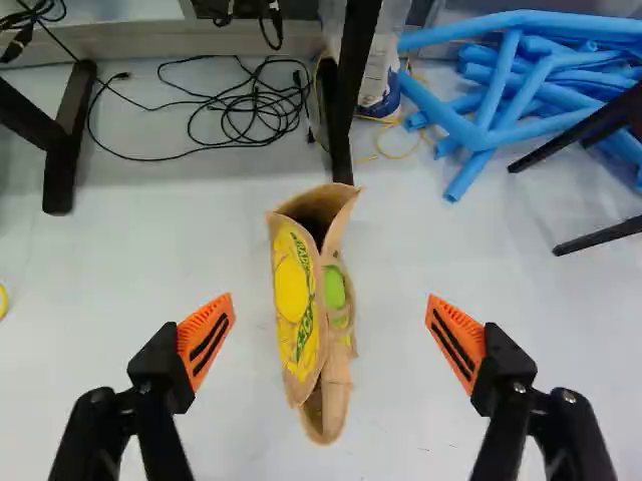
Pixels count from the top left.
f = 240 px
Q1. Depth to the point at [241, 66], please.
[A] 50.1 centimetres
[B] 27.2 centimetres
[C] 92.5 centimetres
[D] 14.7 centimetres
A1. [C] 92.5 centimetres

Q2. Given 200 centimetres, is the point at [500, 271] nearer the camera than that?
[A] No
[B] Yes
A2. [B] Yes

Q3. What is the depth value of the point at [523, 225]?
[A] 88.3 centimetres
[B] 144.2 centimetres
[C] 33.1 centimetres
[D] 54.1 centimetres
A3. [A] 88.3 centimetres

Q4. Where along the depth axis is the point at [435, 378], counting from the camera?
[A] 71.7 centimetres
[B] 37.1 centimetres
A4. [A] 71.7 centimetres

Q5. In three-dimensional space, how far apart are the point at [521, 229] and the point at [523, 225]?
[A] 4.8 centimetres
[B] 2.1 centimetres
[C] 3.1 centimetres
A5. [B] 2.1 centimetres

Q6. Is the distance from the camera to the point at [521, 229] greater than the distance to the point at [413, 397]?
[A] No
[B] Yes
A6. [B] Yes

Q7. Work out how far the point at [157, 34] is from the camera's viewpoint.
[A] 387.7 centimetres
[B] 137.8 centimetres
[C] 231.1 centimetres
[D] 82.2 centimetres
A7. [D] 82.2 centimetres

